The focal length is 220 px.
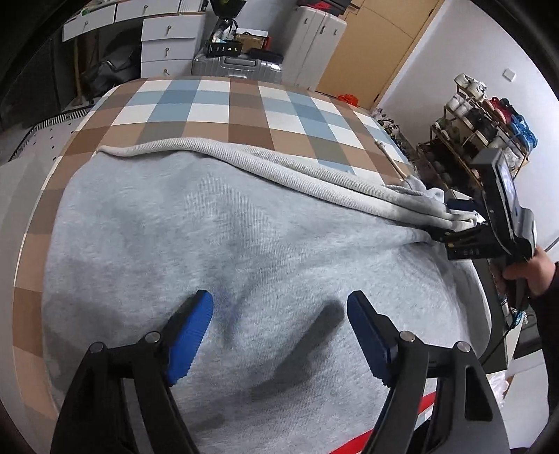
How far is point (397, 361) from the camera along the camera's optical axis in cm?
6.2

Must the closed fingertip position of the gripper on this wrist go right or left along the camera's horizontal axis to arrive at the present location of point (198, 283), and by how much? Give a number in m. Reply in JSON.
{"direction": "left", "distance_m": 0.047}

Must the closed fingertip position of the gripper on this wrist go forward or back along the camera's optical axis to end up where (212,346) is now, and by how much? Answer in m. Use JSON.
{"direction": "back", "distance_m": 0.025}

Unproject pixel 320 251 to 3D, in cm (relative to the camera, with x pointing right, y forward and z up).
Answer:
(2.8, 14.2, -0.9)

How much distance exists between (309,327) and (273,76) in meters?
1.12

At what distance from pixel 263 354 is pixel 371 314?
2.44 inches

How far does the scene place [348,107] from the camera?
453 mm

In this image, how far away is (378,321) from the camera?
0.08 metres

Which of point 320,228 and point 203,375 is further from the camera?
point 320,228

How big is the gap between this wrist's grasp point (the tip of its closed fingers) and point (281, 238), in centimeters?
3.6

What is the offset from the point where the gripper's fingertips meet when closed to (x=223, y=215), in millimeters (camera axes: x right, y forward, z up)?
(-36, 8, 50)

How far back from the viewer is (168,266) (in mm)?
120

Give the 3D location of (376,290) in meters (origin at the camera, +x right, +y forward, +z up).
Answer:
(0.075, 0.149, -0.040)

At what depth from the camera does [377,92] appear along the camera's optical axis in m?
1.56

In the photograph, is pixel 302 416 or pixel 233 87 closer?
pixel 302 416

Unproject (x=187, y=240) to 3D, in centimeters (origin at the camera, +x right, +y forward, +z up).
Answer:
(-5.8, 12.9, -0.1)

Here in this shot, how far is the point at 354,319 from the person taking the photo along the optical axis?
10.4 centimetres

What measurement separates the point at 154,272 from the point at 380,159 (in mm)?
394

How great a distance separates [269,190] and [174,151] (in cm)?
9.3

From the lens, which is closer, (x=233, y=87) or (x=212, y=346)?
(x=212, y=346)

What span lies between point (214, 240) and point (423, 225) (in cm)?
22.2

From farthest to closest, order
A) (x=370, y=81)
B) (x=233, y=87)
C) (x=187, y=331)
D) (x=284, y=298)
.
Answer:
(x=370, y=81)
(x=233, y=87)
(x=284, y=298)
(x=187, y=331)

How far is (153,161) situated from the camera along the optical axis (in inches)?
6.19

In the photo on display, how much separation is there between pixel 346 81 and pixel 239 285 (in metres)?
2.06

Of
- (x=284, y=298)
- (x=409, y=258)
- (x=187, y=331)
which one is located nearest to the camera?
(x=187, y=331)

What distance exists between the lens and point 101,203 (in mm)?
122

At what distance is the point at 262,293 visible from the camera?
0.394 feet
